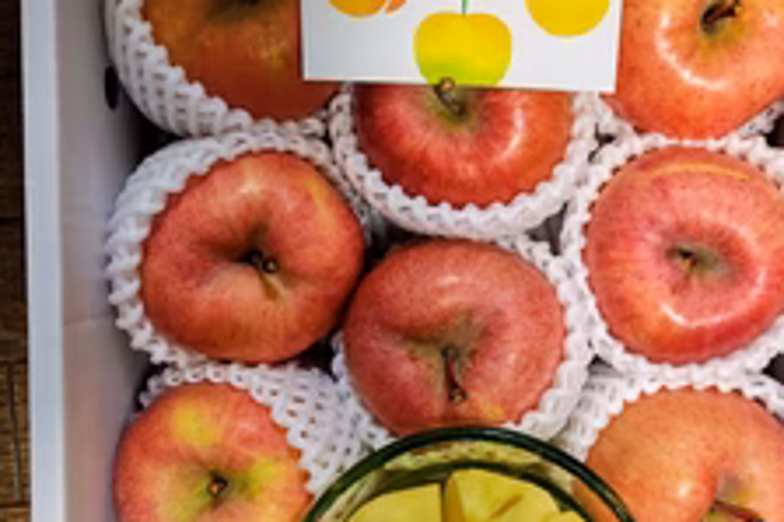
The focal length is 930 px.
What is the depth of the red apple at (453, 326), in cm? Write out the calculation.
Edge pixels: (341, 337), (566, 337)
True size ≈ 8.4 cm
Apparent size = 566 - 341 = 225 px
Distance = focal length · true size / apparent size = 930 · 8.4 / 225 = 34.7 cm
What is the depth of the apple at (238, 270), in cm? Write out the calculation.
Edge pixels: (141, 257), (365, 257)
True size ≈ 8.3 cm
Apparent size = 365 - 141 = 224 px
Distance = focal length · true size / apparent size = 930 · 8.3 / 224 = 34.5 cm
